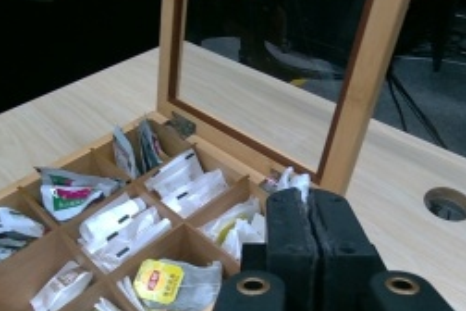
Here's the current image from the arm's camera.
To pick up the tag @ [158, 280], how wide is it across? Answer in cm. 3.1 cm
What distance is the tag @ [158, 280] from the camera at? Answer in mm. 286 mm
